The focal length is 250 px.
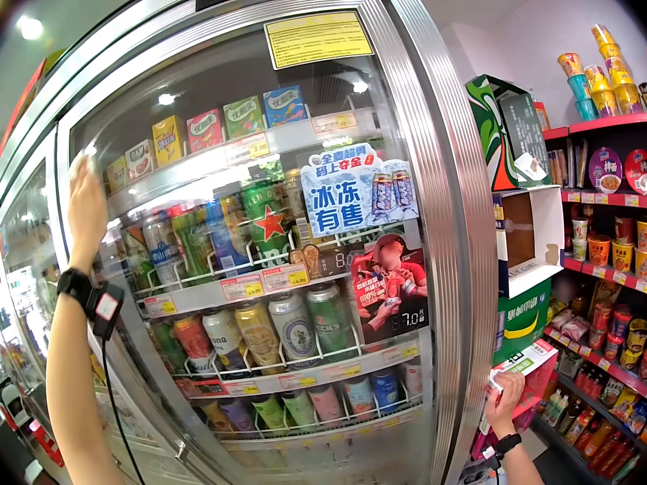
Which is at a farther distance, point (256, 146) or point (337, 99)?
point (337, 99)

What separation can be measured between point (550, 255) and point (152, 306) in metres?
0.813

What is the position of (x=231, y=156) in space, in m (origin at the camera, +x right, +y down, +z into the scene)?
(-0.143, -0.133, 0.352)

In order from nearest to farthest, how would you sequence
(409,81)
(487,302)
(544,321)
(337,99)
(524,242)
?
(409,81)
(487,302)
(544,321)
(524,242)
(337,99)

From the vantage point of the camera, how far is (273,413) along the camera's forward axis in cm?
47.3

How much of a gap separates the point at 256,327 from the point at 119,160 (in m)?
0.435

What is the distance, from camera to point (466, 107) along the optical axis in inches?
10.15

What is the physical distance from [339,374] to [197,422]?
35.1cm

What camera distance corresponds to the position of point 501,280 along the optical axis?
32.9cm

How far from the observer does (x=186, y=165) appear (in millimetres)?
359

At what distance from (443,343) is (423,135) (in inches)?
11.47

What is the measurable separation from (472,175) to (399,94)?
14.0 centimetres

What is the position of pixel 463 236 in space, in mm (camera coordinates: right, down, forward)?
(184, -9, 291)

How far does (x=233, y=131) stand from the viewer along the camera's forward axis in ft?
1.217

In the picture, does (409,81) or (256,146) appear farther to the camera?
(256,146)

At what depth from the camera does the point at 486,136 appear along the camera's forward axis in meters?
0.335

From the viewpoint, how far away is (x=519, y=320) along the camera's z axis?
1.197 feet

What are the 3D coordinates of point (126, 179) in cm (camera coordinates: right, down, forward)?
(-38.1, -12.5, 35.8)

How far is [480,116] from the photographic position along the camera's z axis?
1.087ft

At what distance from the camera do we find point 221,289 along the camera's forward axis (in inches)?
15.04

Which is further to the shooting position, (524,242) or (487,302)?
(524,242)

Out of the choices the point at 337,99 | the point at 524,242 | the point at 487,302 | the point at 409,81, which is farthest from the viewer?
the point at 337,99

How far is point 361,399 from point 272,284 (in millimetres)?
340
